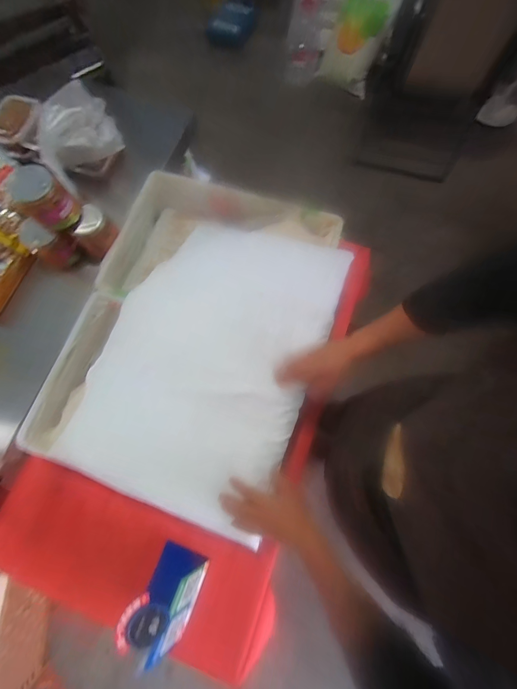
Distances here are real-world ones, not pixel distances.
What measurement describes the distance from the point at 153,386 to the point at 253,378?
0.844ft

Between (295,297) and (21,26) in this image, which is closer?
(295,297)

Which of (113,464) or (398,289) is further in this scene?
(398,289)

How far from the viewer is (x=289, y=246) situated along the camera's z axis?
0.694 m

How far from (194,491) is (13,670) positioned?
127.8 cm

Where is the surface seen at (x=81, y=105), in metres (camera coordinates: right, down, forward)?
(-0.457, -0.619, 0.685)

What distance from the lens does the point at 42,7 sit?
1.018 m

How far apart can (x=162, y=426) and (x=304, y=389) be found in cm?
36.0

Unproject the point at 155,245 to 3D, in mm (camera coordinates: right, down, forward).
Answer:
(-334, -323, 861)

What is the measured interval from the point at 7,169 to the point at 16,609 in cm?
161.9

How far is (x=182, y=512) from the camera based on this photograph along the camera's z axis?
1.848 feet

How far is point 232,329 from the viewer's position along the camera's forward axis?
0.721 m

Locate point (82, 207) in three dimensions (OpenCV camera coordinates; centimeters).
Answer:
(-46.2, -36.1, 69.6)

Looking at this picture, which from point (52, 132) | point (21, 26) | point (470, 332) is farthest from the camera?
point (21, 26)

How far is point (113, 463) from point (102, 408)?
129 millimetres

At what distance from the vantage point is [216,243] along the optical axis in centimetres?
68.8

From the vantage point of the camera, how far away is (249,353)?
0.715m

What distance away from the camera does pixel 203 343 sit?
718mm

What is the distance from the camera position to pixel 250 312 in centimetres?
71.8

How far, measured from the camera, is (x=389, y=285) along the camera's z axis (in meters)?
1.574

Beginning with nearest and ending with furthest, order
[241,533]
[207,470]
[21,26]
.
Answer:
[241,533] → [207,470] → [21,26]

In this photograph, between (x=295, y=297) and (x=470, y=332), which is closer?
(x=470, y=332)

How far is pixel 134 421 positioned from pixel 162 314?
0.280 meters
